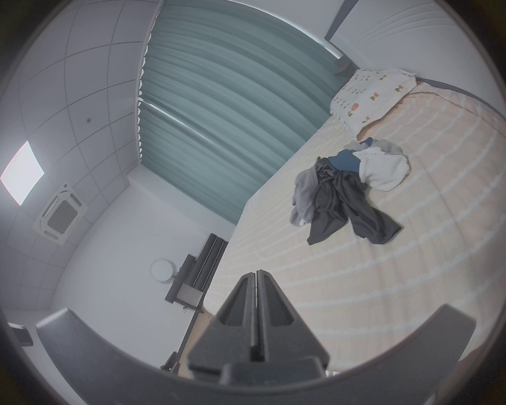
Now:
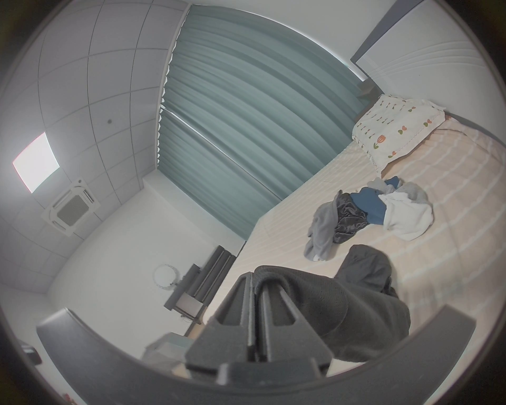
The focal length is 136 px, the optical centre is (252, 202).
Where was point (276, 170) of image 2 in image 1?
[259, 151]
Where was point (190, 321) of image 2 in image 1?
[192, 311]
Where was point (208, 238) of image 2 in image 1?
[200, 227]
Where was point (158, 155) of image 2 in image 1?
[140, 149]
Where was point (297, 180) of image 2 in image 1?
[281, 160]
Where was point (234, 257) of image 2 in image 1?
[226, 242]
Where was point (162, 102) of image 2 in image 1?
[140, 94]
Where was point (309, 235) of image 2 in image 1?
[293, 203]
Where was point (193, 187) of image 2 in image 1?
[179, 178]
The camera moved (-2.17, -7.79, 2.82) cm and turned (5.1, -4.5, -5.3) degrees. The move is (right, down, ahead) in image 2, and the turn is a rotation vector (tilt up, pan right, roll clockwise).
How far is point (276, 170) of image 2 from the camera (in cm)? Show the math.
Match in image 1: (259, 151)
Lens distortion: small
Corrected for the turn = (259, 151) rotated by (-5.1, 4.5, 5.3) degrees = (273, 165)
Parallax in y = 165 - 170 = -5 px, too small to triangulate
Estimated depth ≈ 176.5 cm
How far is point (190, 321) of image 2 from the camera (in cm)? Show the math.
Match in image 1: (192, 311)
Lens distortion: too large to triangulate
Estimated depth ≈ 203.5 cm
